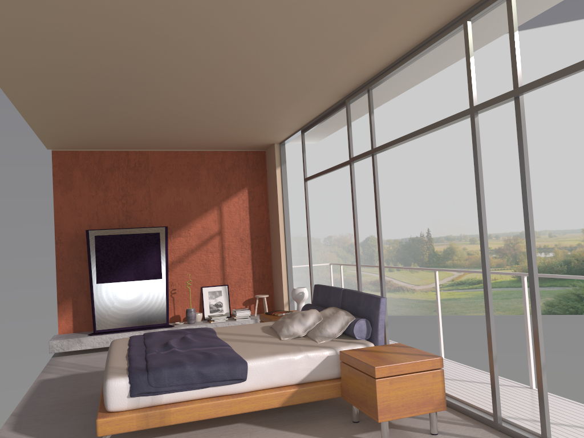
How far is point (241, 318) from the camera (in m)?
8.34
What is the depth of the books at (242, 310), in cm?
835.7
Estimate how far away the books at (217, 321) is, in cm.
824.2
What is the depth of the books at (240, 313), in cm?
835.0
